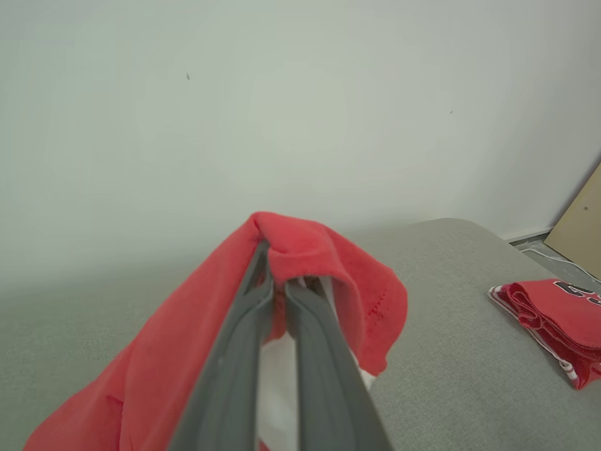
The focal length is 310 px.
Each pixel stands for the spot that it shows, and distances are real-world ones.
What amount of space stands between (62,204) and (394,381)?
50.3 centimetres

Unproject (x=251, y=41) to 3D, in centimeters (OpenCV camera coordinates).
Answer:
(-7.0, -26.4, 42.3)

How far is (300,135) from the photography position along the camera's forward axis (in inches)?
21.41

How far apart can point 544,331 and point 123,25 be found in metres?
0.669

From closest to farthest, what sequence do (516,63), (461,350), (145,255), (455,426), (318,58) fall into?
1. (455,426)
2. (461,350)
3. (318,58)
4. (145,255)
5. (516,63)

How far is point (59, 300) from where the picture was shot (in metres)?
0.359

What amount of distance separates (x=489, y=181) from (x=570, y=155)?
396 mm

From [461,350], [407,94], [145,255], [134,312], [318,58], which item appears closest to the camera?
[134,312]

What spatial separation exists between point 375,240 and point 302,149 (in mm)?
214

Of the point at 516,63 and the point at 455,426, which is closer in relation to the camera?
the point at 455,426

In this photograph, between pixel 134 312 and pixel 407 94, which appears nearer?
pixel 134 312

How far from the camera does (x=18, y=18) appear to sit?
0.960 ft

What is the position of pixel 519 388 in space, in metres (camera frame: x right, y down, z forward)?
(0.254, 0.189, 0.368)

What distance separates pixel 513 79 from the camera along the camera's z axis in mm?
721

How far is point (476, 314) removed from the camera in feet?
1.475

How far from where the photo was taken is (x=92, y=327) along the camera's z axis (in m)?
0.329

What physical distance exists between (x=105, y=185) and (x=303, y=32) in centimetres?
37.9

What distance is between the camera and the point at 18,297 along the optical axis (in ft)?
1.523

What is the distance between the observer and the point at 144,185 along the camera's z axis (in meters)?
0.463

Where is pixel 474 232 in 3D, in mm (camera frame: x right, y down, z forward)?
(365, 15, 670)

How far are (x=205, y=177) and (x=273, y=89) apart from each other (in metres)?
0.181

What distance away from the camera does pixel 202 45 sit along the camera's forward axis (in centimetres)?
39.6

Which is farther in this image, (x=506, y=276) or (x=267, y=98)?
(x=506, y=276)
